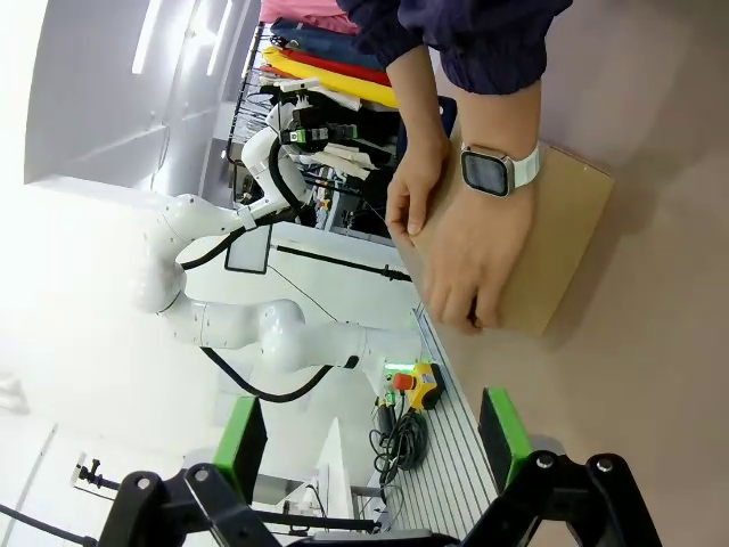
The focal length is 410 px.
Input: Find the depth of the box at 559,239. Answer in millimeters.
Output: 353 mm
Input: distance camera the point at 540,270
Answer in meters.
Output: 0.366 m
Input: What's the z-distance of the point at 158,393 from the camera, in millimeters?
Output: 2247 mm
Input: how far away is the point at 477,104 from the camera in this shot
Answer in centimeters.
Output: 28.5 cm
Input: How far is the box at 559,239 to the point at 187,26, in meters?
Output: 4.412 m
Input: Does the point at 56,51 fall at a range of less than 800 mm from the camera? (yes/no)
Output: No
